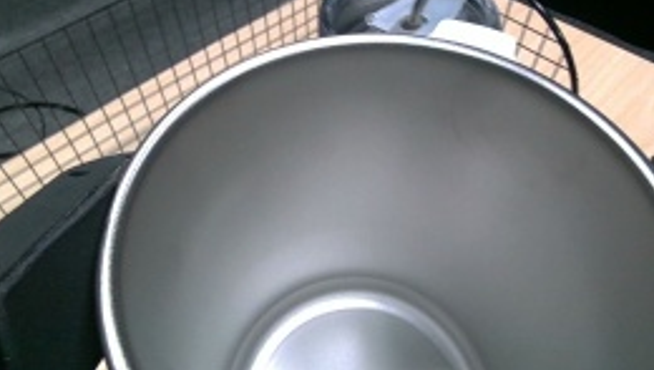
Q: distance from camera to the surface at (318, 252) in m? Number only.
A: 0.116
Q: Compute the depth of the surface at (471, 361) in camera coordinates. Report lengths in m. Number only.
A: 0.110
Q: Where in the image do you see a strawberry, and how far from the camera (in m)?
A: Not visible
